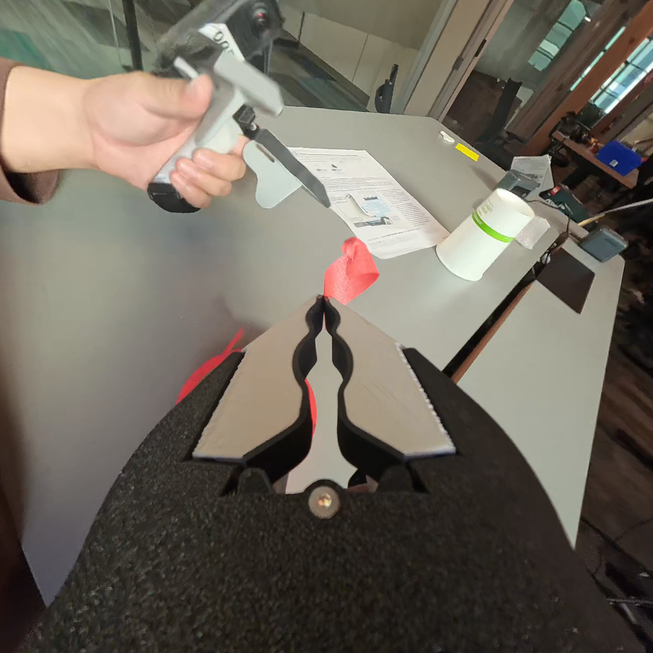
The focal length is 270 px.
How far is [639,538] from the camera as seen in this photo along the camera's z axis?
1.397 meters

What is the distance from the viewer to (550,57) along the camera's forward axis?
4.687 meters

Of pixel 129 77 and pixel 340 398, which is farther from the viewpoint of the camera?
pixel 129 77

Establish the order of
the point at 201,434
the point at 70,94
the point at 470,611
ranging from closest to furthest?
the point at 470,611 → the point at 201,434 → the point at 70,94

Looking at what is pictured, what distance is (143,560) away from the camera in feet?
0.145

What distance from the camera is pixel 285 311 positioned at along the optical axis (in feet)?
0.921

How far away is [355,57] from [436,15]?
3.342ft

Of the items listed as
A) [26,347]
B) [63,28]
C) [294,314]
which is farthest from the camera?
[63,28]

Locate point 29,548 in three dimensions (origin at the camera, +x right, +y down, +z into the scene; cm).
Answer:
(-15.4, 11.5, 14.2)

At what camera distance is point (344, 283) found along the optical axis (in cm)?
15.7

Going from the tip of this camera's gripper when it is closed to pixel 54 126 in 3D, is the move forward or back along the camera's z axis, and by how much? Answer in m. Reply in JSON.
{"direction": "forward", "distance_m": 0.064}

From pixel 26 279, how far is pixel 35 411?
4.38 inches

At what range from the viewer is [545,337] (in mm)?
416

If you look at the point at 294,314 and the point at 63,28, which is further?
the point at 63,28

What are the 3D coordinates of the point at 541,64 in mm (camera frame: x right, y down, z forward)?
(3658, -4455, 4651)

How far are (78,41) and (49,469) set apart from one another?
145.06 inches

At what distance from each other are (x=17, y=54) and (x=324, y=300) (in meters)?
3.281

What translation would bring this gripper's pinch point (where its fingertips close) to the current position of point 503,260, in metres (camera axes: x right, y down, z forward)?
(0.334, -0.111, 0.364)

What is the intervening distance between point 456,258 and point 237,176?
0.328m

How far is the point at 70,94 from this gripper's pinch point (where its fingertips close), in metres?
0.264

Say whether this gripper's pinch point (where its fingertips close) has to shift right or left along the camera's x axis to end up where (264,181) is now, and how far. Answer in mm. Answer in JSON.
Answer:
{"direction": "left", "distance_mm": 64}

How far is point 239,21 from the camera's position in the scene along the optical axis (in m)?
0.232

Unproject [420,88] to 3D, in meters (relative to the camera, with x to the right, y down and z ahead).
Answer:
(1.065, -2.685, 3.092)

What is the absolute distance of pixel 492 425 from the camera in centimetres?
7.1

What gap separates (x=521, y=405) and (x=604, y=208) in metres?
4.791

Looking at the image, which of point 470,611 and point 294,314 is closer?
point 470,611

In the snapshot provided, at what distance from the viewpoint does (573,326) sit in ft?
1.522
